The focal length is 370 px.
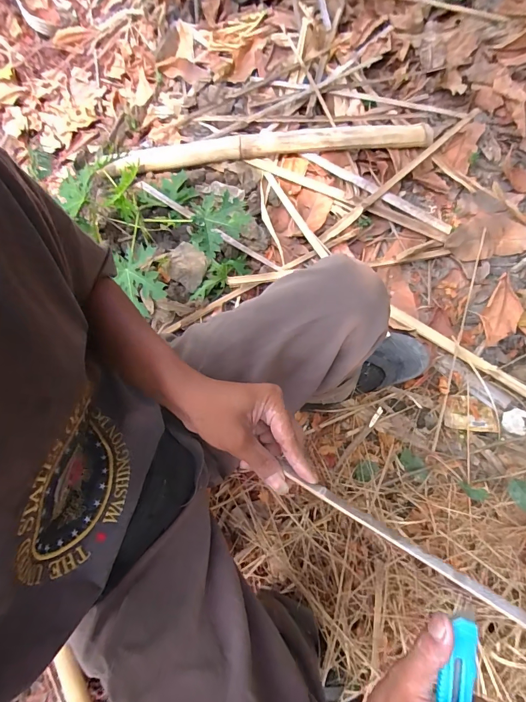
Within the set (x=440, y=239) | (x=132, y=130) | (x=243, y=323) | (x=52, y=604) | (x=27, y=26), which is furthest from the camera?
(x=27, y=26)

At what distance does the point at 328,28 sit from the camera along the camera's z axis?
1.18 metres

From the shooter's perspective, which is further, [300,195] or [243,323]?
[300,195]

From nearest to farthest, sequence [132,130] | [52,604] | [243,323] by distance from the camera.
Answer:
[52,604] → [243,323] → [132,130]

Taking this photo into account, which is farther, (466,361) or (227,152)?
(227,152)

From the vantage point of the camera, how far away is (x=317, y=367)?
425 mm

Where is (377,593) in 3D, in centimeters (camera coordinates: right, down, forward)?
(20.2, 42.9, 65.7)

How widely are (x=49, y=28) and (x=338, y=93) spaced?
1.25 metres

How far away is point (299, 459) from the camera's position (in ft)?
1.03

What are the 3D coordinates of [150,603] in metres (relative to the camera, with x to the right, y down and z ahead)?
(-0.123, 0.274, 0.404)

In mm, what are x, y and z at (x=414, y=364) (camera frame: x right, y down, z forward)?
(325, 29, 798)

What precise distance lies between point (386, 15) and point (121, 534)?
64.89 inches

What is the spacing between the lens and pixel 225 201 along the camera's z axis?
30.51 inches

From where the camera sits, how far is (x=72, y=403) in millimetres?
306

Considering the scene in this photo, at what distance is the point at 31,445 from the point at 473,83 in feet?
4.77

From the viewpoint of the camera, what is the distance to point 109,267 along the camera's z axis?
16.54 inches

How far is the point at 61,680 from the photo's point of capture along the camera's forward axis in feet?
2.23

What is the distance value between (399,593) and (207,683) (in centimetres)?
44.3

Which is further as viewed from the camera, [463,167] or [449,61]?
[449,61]

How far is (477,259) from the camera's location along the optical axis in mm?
917

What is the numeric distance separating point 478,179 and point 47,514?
1215 mm

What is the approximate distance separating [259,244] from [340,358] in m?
0.61

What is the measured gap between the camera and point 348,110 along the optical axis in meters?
1.11
